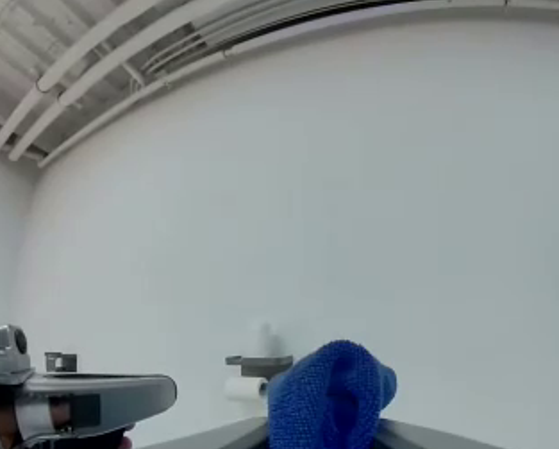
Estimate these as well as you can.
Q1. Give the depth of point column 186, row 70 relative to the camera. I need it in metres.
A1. Maybe 1.481 metres.

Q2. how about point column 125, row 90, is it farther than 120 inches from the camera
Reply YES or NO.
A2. NO.

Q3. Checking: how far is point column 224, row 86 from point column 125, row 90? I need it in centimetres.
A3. About 109.9 centimetres.

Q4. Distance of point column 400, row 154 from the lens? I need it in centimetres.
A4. I'd estimate 86.5 centimetres.

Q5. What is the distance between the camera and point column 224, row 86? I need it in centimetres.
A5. It's roughly 141.2 centimetres from the lens.

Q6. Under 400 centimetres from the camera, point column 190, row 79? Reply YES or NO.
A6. YES.

